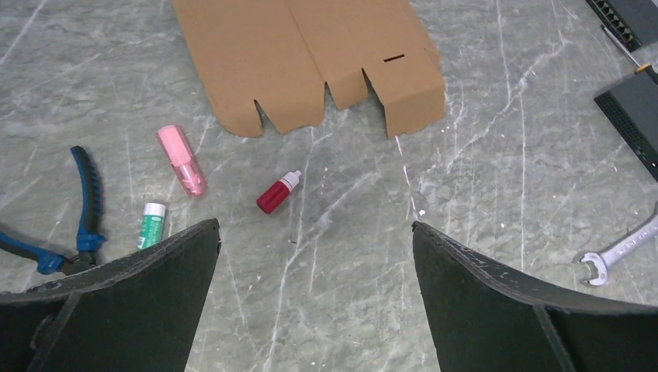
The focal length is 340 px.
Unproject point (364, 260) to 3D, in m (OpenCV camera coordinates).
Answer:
(0.041, 0.082, 0.376)

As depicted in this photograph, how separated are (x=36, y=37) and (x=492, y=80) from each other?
0.59 metres

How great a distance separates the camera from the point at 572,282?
0.42 metres

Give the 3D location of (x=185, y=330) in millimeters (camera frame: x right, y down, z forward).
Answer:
(-49, 49, 114)

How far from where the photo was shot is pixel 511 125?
478 millimetres

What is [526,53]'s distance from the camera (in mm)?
529

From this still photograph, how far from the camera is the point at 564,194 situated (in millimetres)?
460

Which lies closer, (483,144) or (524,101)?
(483,144)

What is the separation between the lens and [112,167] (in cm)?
35.3

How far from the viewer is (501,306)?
73 millimetres

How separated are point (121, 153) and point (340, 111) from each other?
0.26 metres

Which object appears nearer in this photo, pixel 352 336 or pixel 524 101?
pixel 352 336

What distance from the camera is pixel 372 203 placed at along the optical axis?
0.40 metres

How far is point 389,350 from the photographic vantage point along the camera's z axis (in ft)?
1.16

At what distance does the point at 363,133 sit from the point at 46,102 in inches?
14.05

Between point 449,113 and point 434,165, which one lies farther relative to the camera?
point 449,113

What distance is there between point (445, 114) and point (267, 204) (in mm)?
276

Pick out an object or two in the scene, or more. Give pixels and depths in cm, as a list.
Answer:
- pink tube (181, 159): 35.7 cm
- paper box (310, 54): 41.8 cm
